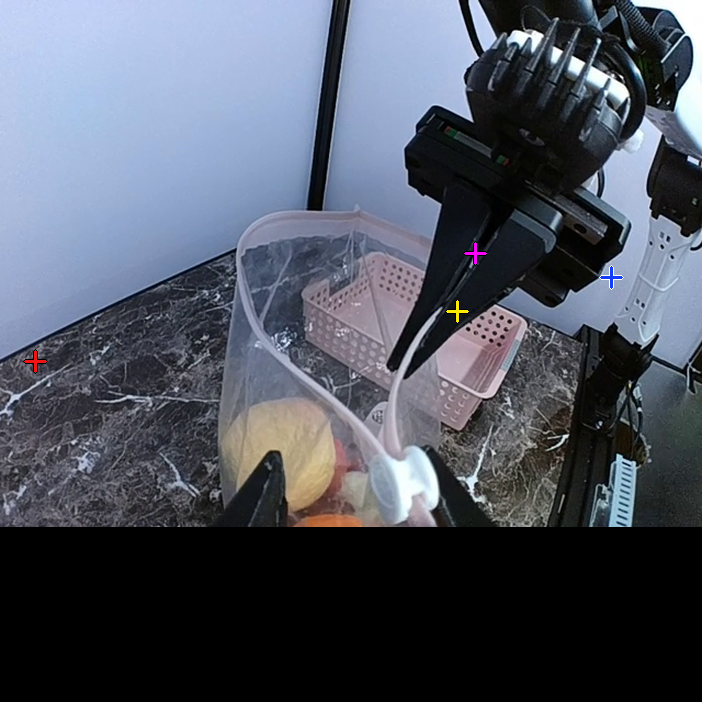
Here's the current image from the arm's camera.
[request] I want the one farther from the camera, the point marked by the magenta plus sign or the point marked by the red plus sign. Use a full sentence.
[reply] For the point marked by the magenta plus sign versus the point marked by the red plus sign, the deeper object is the point marked by the red plus sign.
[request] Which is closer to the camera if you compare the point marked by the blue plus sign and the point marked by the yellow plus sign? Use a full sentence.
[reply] Between the point marked by the blue plus sign and the point marked by the yellow plus sign, the one closer to the camera is the point marked by the yellow plus sign.
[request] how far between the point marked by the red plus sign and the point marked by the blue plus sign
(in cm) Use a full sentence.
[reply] Measured point to point, the point marked by the red plus sign and the point marked by the blue plus sign are 104.4 cm apart.
